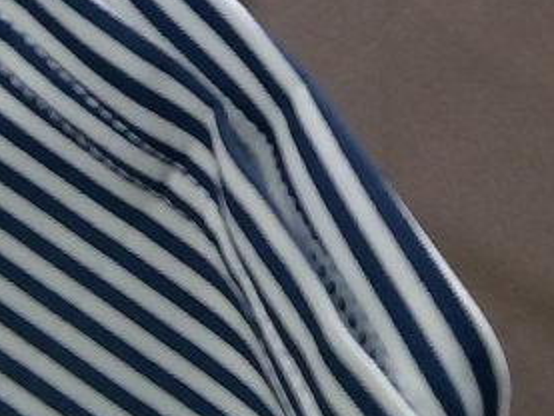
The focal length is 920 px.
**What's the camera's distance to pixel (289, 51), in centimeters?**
about 15.6 cm

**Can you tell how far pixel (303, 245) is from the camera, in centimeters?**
about 14.3 cm

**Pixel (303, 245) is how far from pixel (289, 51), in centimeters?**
about 3.5 cm

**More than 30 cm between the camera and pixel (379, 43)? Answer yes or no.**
no

